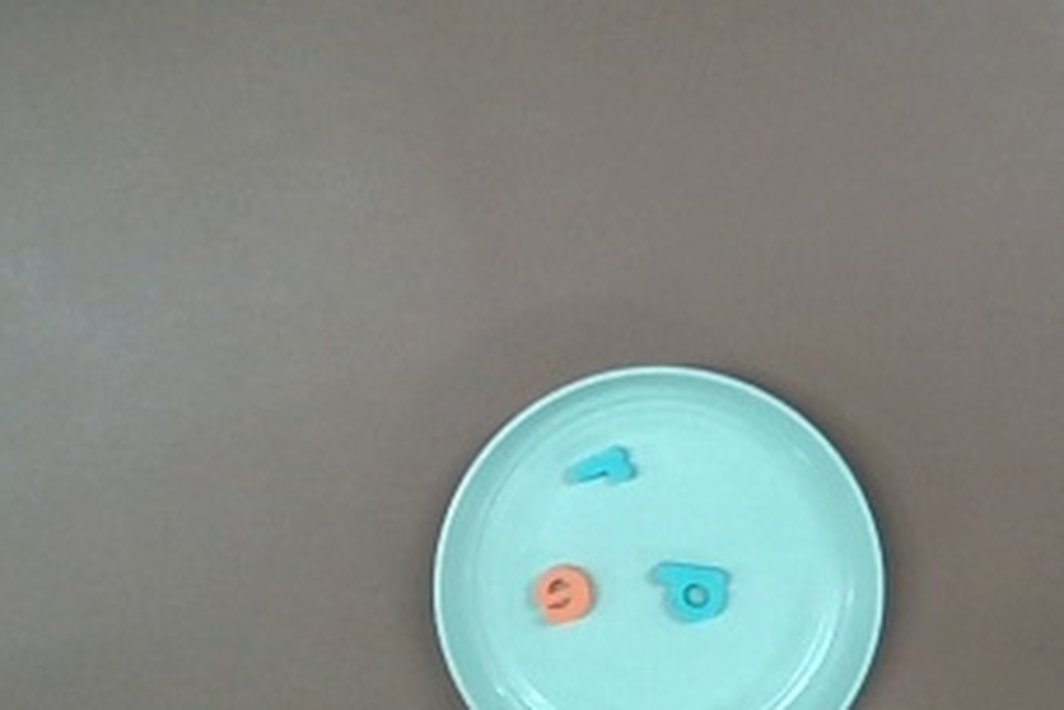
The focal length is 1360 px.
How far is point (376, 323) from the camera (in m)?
0.620
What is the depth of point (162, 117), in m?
0.615
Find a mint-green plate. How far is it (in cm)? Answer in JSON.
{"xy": [719, 529], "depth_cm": 62.1}
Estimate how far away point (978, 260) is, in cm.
62.4
